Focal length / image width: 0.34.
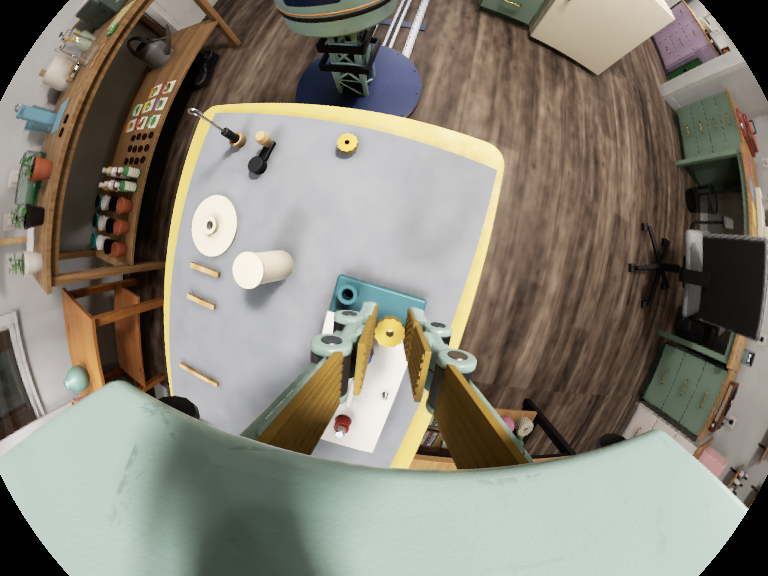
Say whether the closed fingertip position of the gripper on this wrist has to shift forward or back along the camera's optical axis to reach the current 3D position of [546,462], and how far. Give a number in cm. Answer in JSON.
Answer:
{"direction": "back", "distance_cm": 17.0}

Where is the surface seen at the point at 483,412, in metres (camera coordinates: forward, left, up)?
(0.077, -0.034, -0.043)

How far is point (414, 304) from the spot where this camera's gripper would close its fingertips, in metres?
0.112

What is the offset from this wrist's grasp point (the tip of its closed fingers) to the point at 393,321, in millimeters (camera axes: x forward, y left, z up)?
(13, -3, 7)

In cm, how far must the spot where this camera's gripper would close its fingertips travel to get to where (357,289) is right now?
10.6

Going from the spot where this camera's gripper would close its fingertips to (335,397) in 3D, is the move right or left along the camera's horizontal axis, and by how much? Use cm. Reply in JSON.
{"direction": "left", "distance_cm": 2.8}

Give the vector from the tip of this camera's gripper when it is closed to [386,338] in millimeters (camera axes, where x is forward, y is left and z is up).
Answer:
(16, 3, -8)

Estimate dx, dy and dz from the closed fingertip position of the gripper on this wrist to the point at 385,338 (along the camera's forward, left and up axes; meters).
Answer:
(0.016, 0.004, -0.008)

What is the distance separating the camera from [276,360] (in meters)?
0.337

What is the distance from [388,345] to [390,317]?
2.4 centimetres

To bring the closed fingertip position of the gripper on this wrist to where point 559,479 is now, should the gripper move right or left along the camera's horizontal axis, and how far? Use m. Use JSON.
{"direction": "right", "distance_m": 0.019}

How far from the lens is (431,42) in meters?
0.932

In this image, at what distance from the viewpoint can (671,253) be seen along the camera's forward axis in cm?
105.0

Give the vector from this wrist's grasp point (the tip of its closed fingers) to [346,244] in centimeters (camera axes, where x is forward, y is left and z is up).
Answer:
(11.4, 5.1, 8.8)

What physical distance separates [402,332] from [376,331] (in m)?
0.022

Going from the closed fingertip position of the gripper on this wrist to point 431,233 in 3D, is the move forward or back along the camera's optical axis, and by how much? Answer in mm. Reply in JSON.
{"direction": "forward", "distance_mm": 110}

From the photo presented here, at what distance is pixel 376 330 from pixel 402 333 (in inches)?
0.86

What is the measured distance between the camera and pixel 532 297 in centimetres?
113.0

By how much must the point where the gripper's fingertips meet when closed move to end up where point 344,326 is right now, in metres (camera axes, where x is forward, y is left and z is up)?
(-0.033, 0.031, 0.009)

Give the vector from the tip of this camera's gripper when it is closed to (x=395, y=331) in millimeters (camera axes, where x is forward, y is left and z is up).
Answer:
(15, -4, -2)
